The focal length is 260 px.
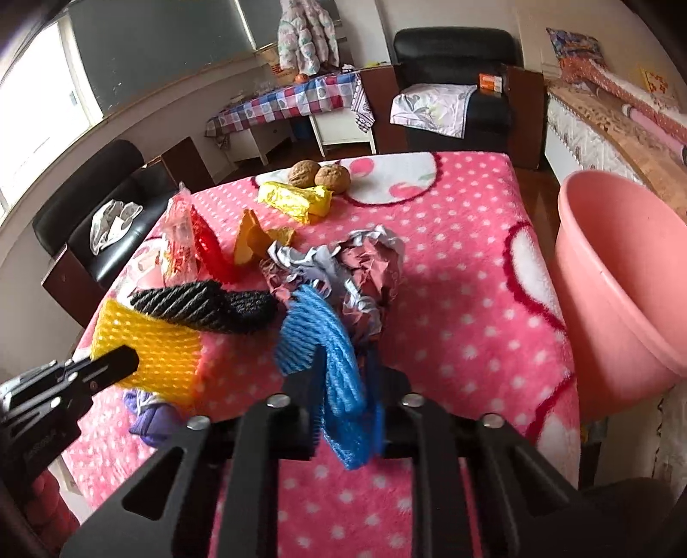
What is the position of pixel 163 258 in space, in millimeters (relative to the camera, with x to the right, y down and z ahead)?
(-139, -19, 168)

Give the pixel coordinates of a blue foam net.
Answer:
(318, 326)

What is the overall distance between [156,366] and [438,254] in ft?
0.693

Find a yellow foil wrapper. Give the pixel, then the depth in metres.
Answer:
(296, 200), 0.245 metres

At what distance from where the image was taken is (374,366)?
9.6cm

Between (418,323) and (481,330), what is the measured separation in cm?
3.9

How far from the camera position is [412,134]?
47.37 inches

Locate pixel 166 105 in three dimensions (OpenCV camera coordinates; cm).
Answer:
(-125.8, -125.4, 122.9)

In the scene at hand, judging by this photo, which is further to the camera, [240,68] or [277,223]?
[240,68]

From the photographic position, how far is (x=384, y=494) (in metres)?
0.095

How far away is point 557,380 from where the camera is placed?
96mm

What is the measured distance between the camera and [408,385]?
8.9 cm

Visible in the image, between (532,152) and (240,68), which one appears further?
(240,68)

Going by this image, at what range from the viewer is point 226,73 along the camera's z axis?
5.009 ft

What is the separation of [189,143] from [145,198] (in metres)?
0.434

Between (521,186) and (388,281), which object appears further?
(521,186)

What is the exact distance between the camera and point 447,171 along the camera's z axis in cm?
24.6

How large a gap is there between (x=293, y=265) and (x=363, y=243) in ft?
0.143

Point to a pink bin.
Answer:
(623, 266)

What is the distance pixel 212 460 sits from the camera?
0.180ft
